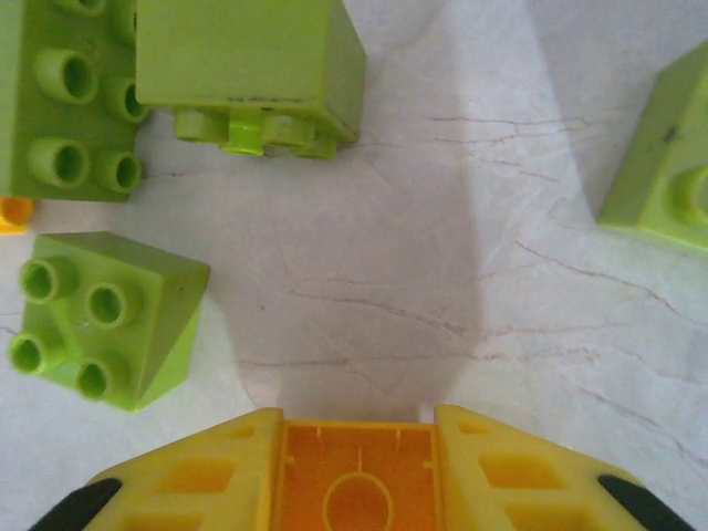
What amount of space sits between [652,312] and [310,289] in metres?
0.07

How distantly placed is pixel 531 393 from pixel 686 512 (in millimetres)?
39

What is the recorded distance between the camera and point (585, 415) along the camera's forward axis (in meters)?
0.09

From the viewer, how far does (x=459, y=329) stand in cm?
9.5

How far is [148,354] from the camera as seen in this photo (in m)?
0.09

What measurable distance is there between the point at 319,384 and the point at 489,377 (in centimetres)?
3.9

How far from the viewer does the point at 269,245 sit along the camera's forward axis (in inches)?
4.02

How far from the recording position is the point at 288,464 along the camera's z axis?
82 mm

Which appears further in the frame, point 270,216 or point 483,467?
point 270,216

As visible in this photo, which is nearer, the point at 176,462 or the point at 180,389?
the point at 176,462

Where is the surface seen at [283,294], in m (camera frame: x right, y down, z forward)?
(-0.015, 0.007, 0.103)

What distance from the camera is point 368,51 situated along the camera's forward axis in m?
0.09

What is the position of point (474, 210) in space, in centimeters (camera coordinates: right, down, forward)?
(2.7, -1.2, 9.2)

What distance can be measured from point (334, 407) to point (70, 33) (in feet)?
0.31

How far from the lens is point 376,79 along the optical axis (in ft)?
0.31

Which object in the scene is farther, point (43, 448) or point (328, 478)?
point (43, 448)

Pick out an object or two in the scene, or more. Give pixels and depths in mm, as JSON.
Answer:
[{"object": "yellow-orange brick", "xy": [356, 487], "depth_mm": 81}, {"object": "table among lime green bricks", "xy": [343, 254], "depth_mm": 99}]

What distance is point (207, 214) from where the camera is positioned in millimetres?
105
